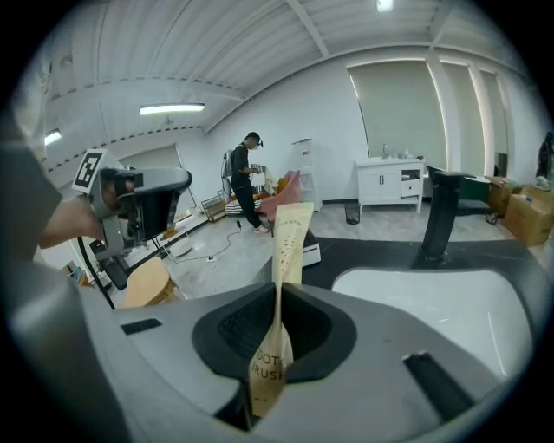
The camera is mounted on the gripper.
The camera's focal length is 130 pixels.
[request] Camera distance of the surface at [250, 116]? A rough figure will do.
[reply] approx. 2.57 meters
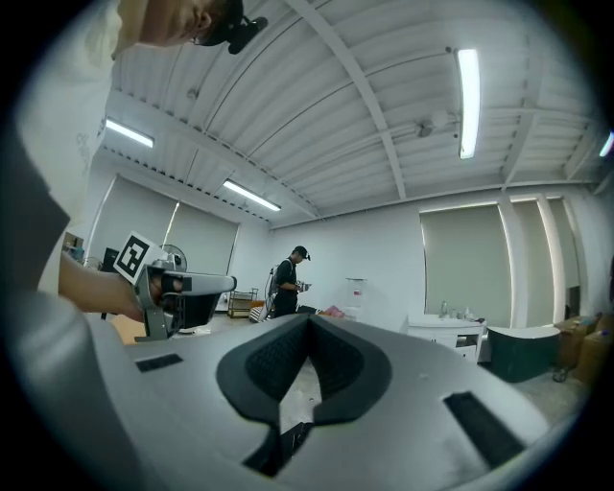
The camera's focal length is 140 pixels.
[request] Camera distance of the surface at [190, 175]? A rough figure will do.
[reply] approx. 2.41 meters
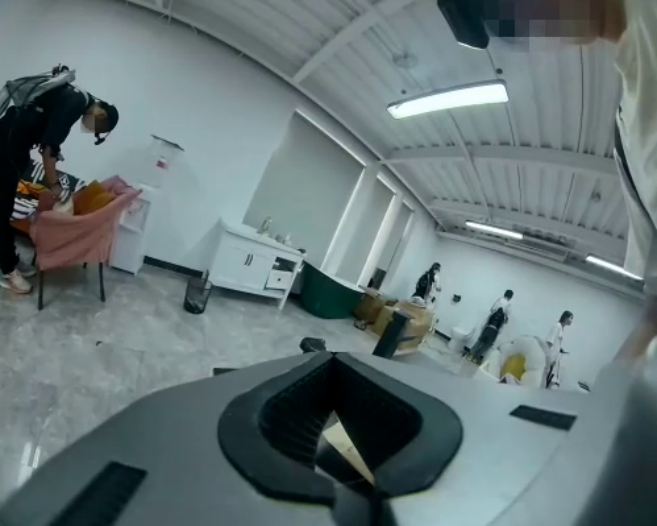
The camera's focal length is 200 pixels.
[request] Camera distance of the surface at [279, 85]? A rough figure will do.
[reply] approx. 2.00 meters
